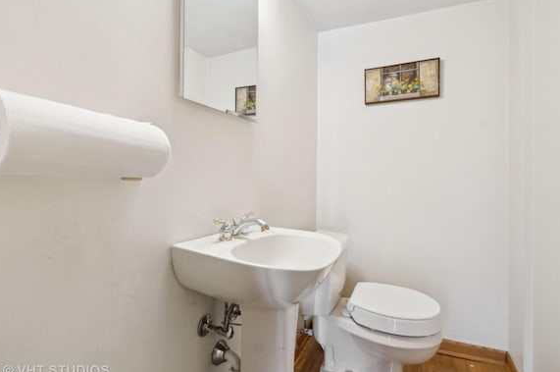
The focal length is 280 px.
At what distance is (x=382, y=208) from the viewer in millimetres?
1906

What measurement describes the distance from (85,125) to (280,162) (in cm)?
110

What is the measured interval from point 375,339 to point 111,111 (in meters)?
1.35

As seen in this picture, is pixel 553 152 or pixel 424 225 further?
pixel 424 225

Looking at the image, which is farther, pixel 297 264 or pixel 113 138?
pixel 297 264

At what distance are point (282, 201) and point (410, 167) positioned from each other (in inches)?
35.8

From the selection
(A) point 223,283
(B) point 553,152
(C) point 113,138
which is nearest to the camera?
(C) point 113,138

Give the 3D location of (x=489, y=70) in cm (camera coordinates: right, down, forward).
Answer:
(126, -69, 164)

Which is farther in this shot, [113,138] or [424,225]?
[424,225]

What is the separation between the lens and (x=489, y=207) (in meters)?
1.65

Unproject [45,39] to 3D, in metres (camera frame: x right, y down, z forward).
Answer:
(-0.49, -0.31, 0.59)

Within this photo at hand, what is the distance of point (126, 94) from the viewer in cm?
75

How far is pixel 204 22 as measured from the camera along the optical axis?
103 cm

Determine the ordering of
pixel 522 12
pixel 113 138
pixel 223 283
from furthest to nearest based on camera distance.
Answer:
pixel 522 12 → pixel 223 283 → pixel 113 138

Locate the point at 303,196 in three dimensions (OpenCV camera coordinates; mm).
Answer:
(157, 71, 1851)

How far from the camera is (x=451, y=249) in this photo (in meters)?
1.74

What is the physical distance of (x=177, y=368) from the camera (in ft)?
3.02

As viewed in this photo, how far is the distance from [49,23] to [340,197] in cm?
176

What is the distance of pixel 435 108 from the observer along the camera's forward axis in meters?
1.76

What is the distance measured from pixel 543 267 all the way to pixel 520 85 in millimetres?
894

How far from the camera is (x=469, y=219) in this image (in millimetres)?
1697

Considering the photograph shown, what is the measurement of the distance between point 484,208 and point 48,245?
2.02m

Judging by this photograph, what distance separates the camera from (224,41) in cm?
111
